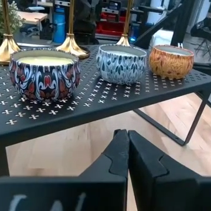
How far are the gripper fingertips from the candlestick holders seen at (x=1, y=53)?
around 21.3 centimeters
